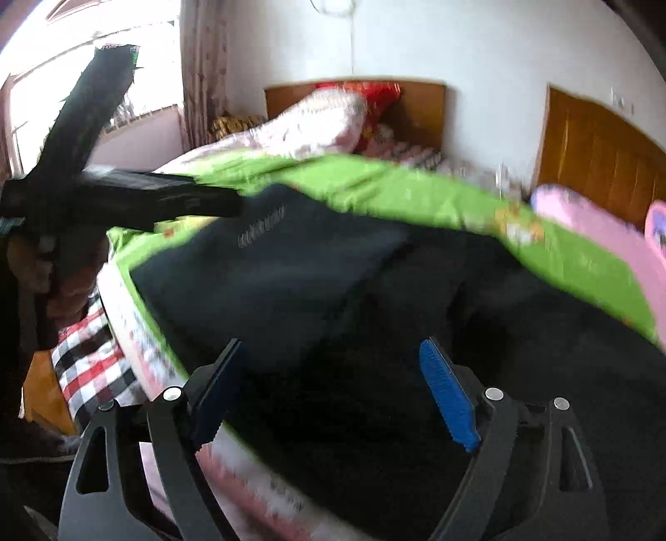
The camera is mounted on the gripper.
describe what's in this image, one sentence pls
A dark garment lies on a green floral sheet in a bedroom, with black gripper jaws in the foreground and a hand holding another black device at the left.

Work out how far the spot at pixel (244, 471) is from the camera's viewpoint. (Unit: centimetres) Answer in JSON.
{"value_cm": 11}

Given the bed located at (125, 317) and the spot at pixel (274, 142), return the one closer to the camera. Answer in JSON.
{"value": "bed located at (125, 317)"}

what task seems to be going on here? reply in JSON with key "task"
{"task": "handling a dark garment on a bed, possibly to fold it or lay it flat"}

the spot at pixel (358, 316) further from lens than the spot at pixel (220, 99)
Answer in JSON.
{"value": false}

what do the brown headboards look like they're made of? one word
Wood

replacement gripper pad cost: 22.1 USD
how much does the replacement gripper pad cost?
22.1 USD

